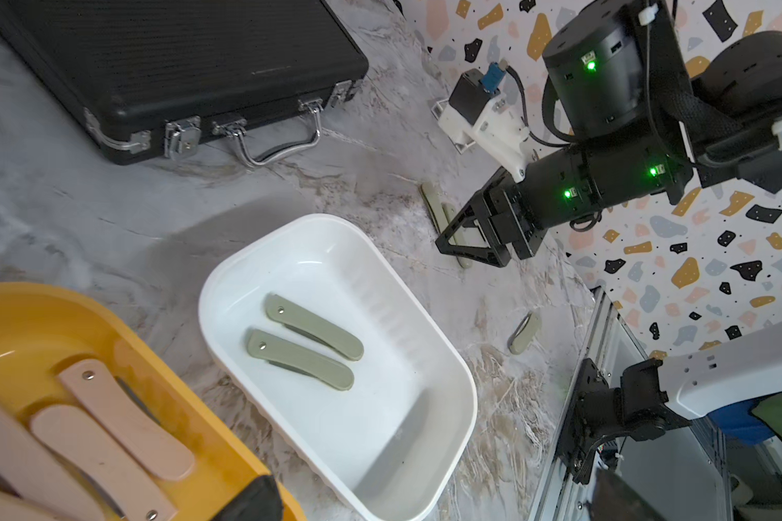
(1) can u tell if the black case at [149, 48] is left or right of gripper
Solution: My answer: left.
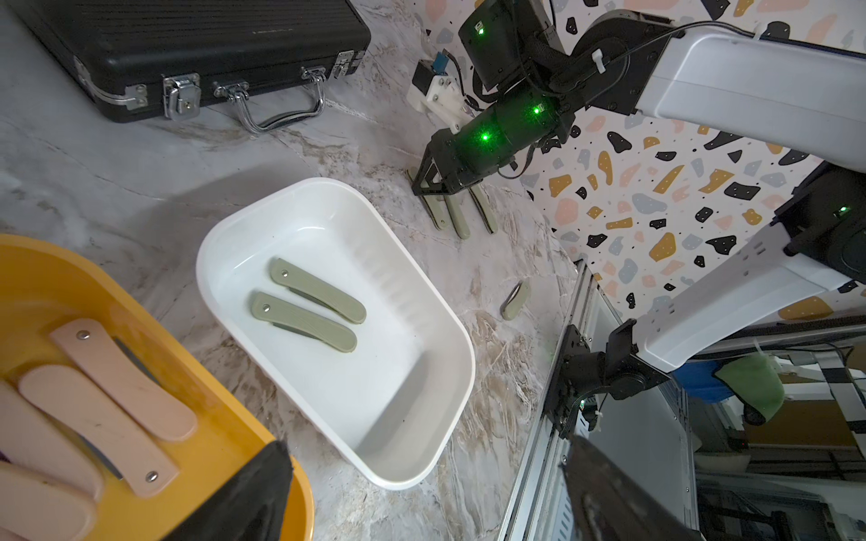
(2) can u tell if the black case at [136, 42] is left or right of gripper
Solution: My answer: left.
